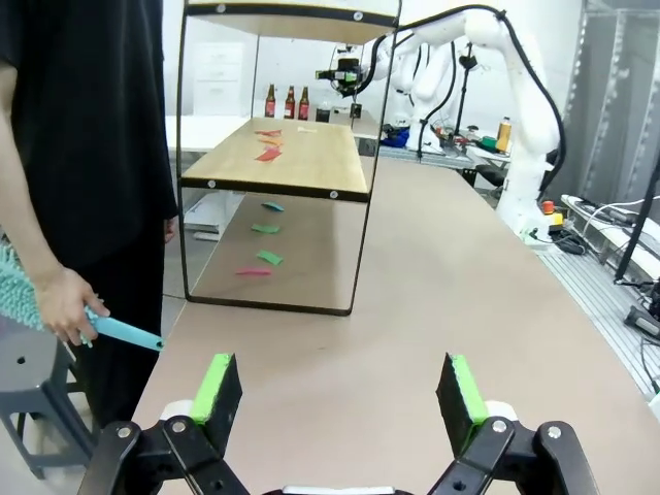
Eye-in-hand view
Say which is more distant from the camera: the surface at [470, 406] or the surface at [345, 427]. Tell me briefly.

That's the surface at [345, 427].

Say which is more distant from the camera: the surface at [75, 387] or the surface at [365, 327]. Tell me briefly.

That's the surface at [75, 387].

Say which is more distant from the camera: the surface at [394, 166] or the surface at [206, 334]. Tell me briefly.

That's the surface at [394, 166].

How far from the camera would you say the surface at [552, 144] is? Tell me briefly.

Roughly 89 centimetres from the viewpoint.

